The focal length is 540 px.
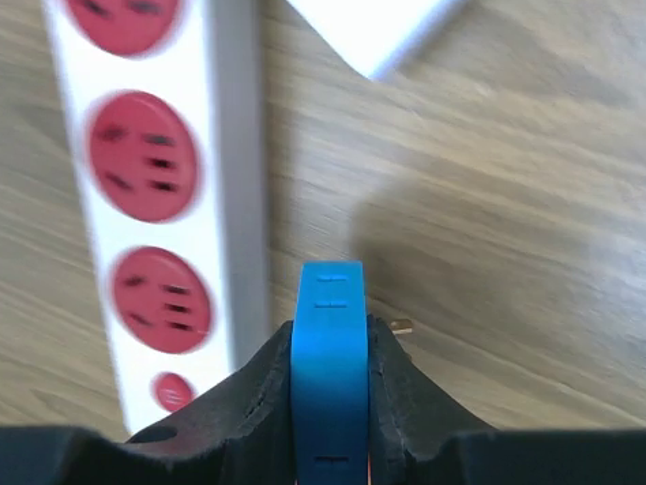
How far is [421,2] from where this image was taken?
107mm

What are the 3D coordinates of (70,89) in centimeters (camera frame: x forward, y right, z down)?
(14.5, -6.6, -4.0)

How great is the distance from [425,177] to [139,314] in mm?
95

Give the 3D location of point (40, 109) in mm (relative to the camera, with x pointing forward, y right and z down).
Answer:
(188, -95, -45)

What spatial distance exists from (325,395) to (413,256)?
6.3 centimetres

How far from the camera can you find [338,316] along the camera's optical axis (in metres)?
0.123

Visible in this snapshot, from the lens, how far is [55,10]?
138mm

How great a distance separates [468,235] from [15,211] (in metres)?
0.170

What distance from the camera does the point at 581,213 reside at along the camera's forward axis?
14.0cm

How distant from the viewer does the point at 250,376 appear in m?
0.102

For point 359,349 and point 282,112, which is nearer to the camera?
point 359,349

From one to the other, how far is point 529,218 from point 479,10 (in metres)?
0.056

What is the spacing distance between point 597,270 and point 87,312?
7.39 inches

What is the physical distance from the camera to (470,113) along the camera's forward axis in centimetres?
14.1

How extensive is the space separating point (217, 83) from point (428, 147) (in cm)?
5.8

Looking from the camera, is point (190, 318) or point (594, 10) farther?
point (190, 318)

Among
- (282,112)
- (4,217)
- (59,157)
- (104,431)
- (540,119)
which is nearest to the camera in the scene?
(540,119)

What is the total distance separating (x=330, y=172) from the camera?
0.527 ft

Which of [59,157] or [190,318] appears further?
[59,157]

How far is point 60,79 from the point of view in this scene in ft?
0.592

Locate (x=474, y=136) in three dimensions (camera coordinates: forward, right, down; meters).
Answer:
(0.143, 0.041, -0.028)

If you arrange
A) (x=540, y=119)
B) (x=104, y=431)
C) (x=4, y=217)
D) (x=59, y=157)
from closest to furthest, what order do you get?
(x=540, y=119), (x=59, y=157), (x=4, y=217), (x=104, y=431)

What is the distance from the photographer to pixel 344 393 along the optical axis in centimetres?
11.1
